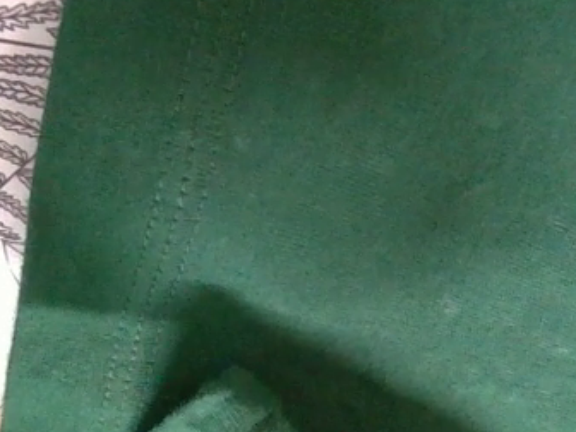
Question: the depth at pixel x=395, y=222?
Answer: ~10.5 cm

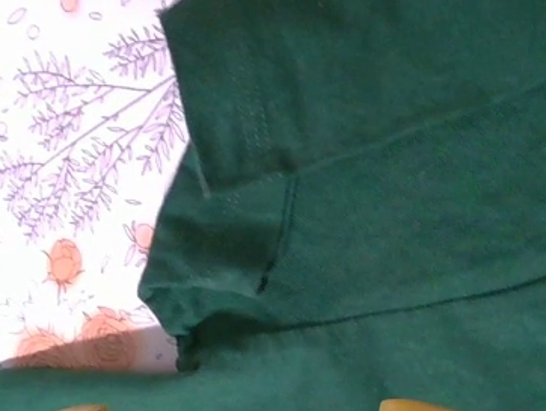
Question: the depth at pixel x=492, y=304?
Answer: ~17.9 cm

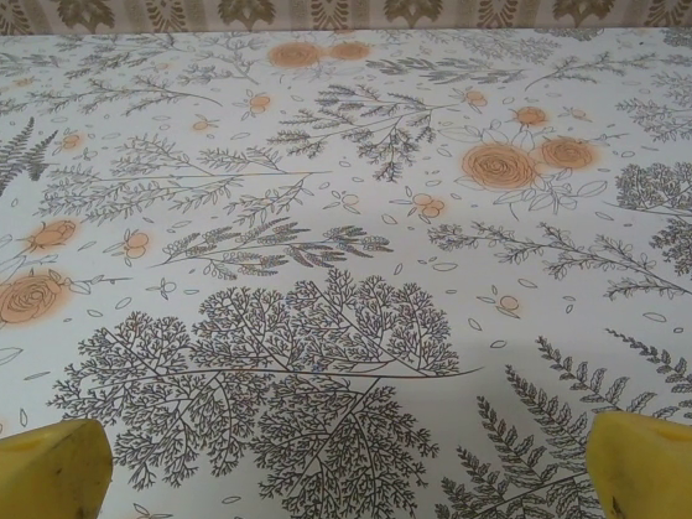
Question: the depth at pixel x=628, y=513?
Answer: ~8.3 cm

